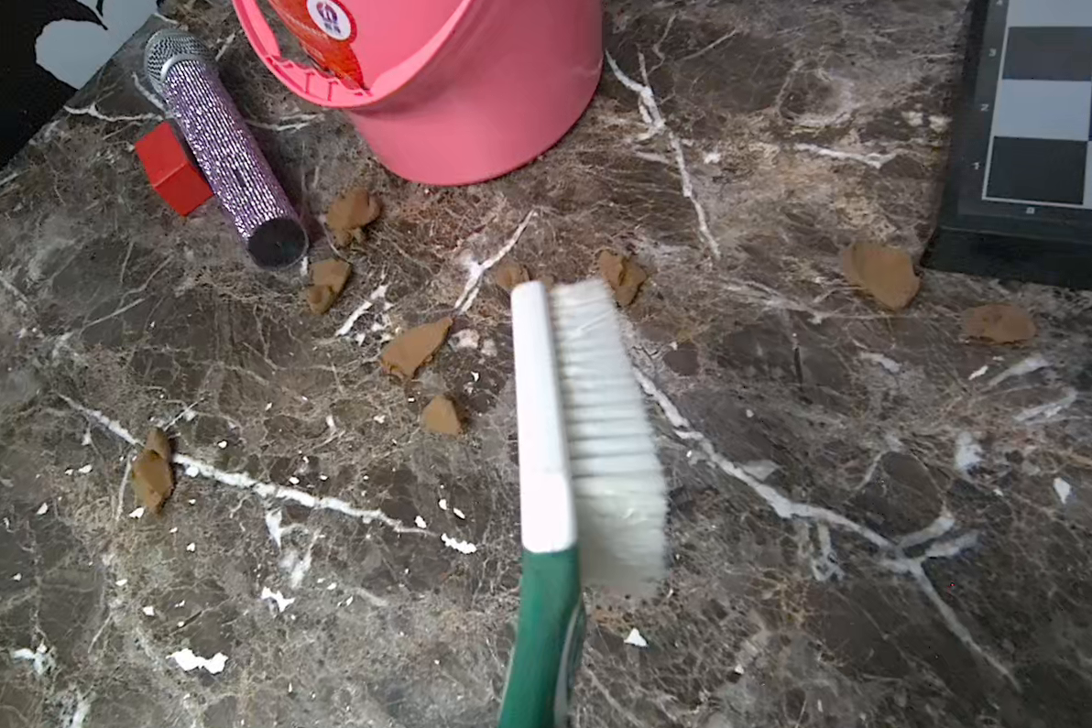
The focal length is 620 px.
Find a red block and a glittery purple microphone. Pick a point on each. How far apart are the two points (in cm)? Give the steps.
Red block: pixel (178, 179), depth ≈ 41.6 cm
Glittery purple microphone: pixel (178, 65), depth ≈ 43.8 cm
Offset across the image ≈ 8.5 cm
Depth offset = 43.8 - 41.6 = 2.2 cm
Straight-line distance = √(offset across the image² + depth offset²) = √(8.5² + 2.2²) = 8.8 cm
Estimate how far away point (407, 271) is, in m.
0.358
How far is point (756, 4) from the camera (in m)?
0.371
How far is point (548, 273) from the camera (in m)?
0.329
